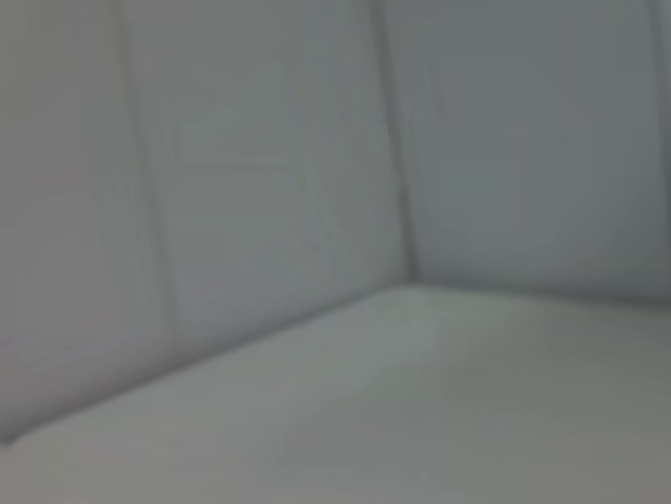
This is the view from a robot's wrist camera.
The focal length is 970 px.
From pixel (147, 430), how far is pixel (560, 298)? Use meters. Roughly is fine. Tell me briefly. Best guess: 0.52 metres.
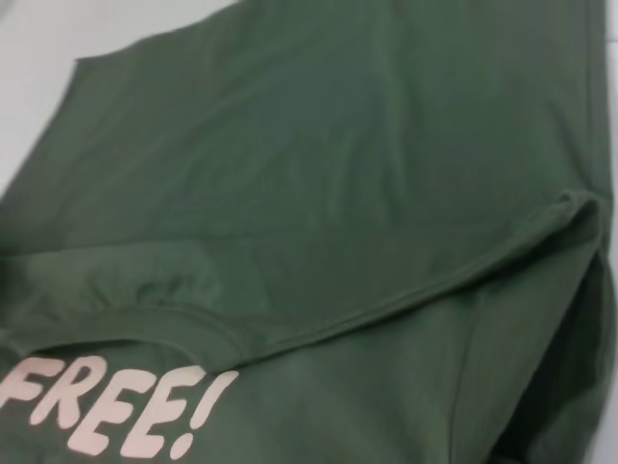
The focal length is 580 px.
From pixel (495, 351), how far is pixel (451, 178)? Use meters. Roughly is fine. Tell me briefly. Best guess: 0.11 metres.
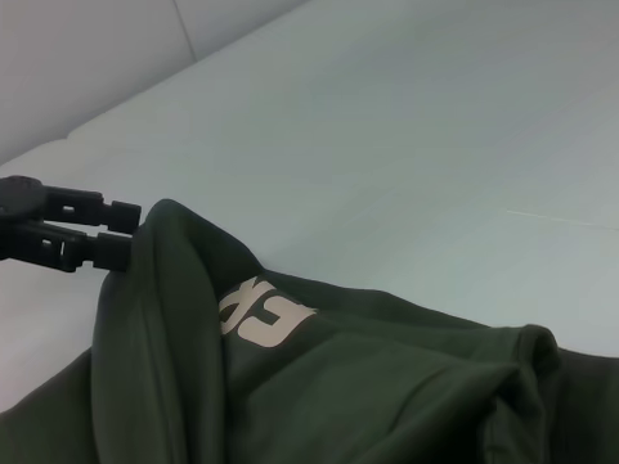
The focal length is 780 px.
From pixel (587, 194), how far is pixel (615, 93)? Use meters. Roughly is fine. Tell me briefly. Best guess: 0.16 metres.
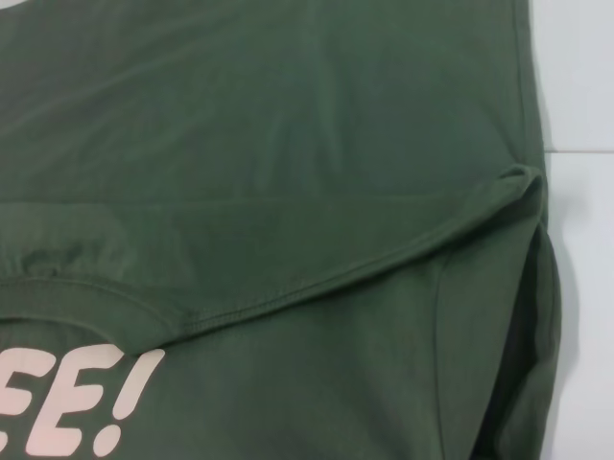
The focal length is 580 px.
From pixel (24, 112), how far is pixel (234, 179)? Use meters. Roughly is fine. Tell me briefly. Best guess: 0.21 metres.
